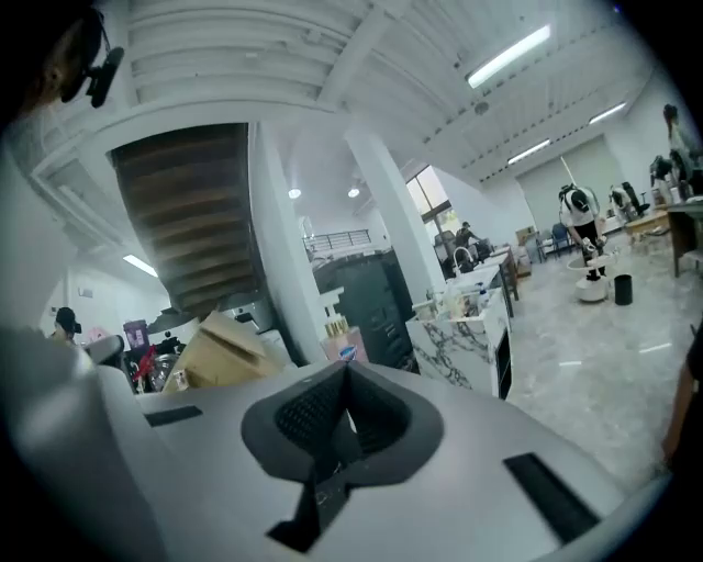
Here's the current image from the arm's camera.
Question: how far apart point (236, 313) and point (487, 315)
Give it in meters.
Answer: 1.8 metres.

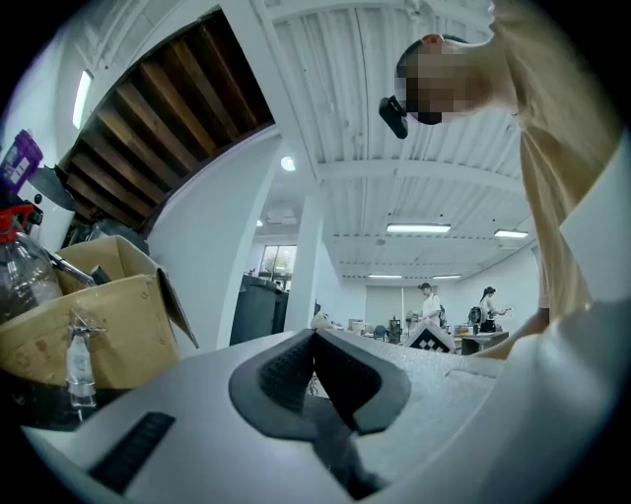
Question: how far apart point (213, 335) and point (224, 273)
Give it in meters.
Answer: 0.3 metres.

